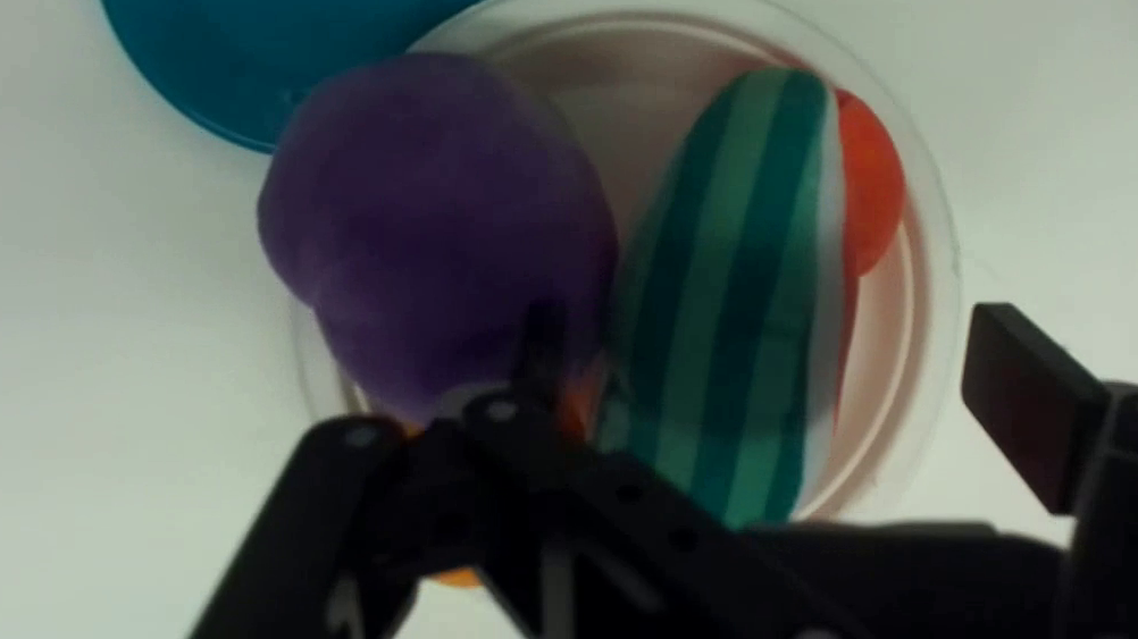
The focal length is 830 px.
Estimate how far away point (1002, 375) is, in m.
0.148
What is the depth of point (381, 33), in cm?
21.6
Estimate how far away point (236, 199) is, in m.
0.224
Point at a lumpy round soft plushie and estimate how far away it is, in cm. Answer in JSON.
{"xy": [433, 209], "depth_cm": 15.7}
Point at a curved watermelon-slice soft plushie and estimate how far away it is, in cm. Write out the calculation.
Location: (728, 301)
Edges: (621, 274), (845, 310)
Size in the image = sqrt((845 - 621)**2 + (310 - 274)**2) = 227 px
Real size ~ 4.4 cm
Depth = focal length * real size / size in the image = 830 * 4.4 / 227 = 16.1 cm
